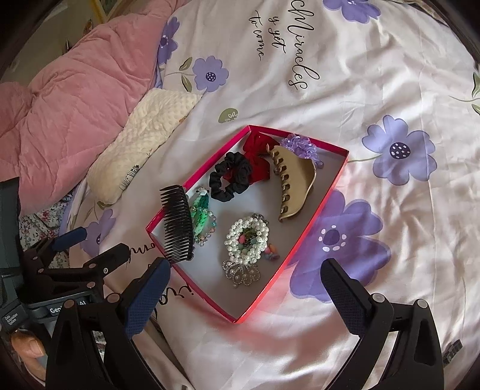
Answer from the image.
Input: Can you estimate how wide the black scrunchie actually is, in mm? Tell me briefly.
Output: Close to 83 mm.
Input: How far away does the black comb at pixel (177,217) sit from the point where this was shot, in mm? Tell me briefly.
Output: Maybe 269 mm.
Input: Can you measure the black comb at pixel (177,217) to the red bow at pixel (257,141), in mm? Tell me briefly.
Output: About 199 mm.
